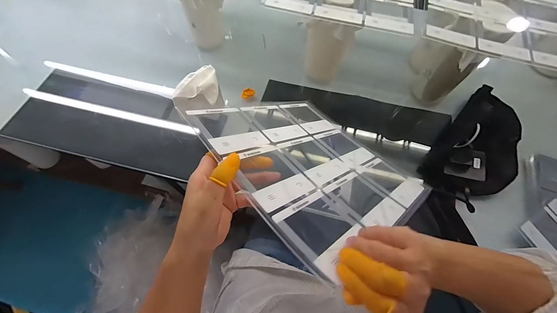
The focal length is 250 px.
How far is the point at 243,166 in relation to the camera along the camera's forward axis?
32.4 centimetres

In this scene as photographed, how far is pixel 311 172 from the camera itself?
13.25 inches

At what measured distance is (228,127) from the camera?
61.1cm

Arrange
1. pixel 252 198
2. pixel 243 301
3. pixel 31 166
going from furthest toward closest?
pixel 31 166, pixel 243 301, pixel 252 198

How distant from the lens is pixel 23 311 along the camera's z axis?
1170mm

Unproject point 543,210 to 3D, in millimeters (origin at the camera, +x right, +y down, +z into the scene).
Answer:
(573, 116, 532)

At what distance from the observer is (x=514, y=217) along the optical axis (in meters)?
0.523

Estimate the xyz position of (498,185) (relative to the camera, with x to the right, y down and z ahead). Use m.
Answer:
(0.497, 0.065, 0.556)

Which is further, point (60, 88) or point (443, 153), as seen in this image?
point (60, 88)

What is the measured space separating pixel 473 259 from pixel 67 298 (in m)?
1.669

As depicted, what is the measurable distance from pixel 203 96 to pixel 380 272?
455mm

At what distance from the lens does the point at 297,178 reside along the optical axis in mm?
315

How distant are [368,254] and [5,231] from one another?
5.661ft

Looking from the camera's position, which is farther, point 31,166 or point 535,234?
point 31,166

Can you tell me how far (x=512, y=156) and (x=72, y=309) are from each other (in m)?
1.831

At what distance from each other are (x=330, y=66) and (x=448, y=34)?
0.924 feet

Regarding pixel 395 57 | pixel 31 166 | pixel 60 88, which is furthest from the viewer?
pixel 60 88

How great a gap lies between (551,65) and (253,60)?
702mm

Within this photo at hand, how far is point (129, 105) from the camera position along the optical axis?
1.717 m

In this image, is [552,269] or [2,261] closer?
[552,269]

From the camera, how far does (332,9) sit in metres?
0.462

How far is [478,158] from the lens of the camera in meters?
0.530

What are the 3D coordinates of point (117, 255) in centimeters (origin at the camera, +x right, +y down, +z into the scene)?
(-54.9, 33.7, 83.8)
